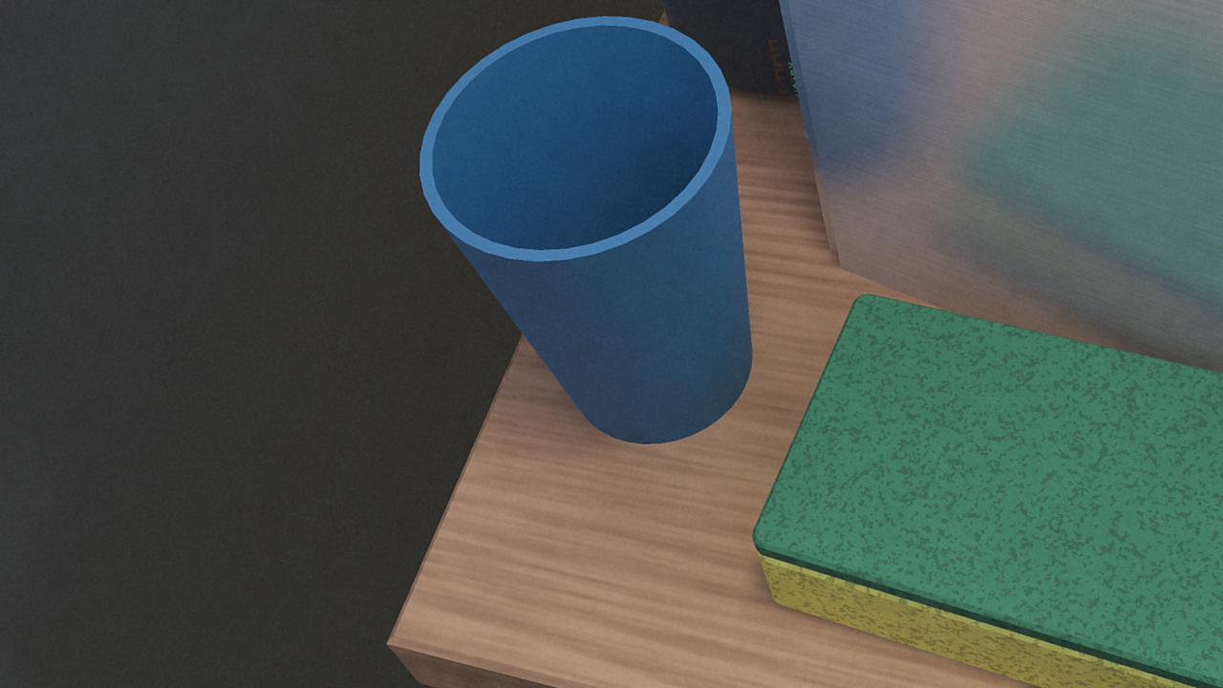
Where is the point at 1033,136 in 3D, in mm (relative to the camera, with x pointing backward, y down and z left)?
(-348, -45, -92)

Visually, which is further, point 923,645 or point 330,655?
point 330,655

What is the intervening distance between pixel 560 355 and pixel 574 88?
6.6 cm

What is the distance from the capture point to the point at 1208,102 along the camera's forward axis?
308mm

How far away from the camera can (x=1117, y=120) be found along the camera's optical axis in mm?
328

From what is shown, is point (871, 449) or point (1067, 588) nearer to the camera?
point (1067, 588)

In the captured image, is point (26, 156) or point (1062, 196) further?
point (26, 156)

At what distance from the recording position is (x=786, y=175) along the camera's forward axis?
1.529 feet

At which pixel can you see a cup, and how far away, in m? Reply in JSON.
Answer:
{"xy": [590, 175], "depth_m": 0.415}

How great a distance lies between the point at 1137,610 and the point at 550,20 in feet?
2.21

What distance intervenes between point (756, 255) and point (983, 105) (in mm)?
113

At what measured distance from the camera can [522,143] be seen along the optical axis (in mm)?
400

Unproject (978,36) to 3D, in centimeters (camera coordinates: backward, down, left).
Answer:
(-33.3, -6.4, -7.6)

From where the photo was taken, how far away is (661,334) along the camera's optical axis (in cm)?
37.6

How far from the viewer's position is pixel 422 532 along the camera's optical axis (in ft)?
2.94

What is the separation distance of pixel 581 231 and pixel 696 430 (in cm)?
6.1

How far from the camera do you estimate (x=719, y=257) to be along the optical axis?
37.1 centimetres

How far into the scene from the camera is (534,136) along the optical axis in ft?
1.31
